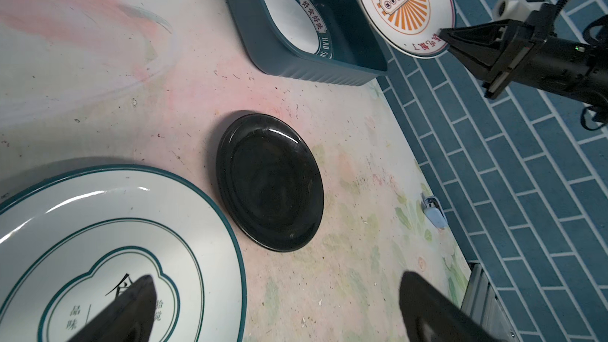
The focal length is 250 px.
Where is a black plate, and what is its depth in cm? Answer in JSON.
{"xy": [270, 185], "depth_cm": 29.0}
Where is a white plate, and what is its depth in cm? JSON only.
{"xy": [106, 225], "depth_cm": 18.3}
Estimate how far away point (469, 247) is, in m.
0.634
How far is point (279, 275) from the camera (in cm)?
26.0
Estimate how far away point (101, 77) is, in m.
0.225
